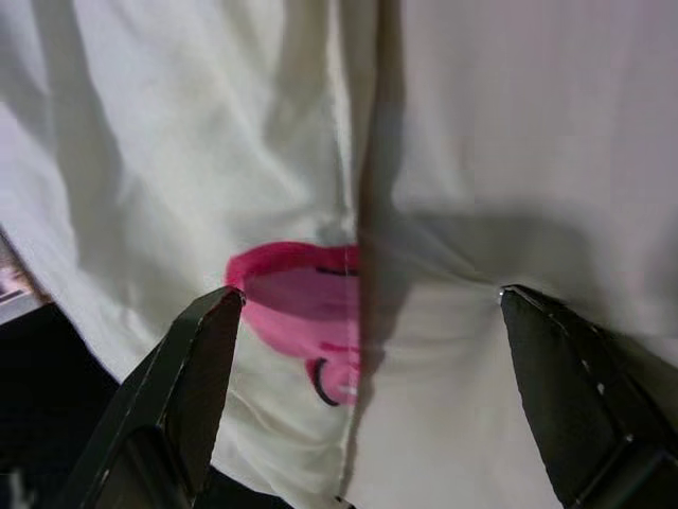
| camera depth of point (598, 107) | 7.7 cm. |
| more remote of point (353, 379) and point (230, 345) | Point (353, 379). |
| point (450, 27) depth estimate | 7.1 cm. |
